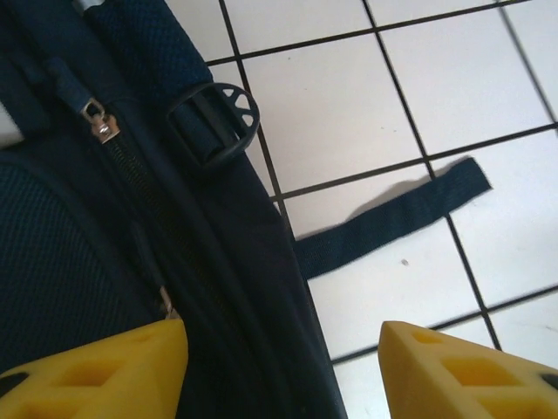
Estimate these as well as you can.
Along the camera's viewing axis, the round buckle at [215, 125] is 13.8 cm out.
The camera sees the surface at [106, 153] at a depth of 13.2 cm.
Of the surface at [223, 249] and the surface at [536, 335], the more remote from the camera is the surface at [536, 335].
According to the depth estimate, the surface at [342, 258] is 20.6 cm from the camera.
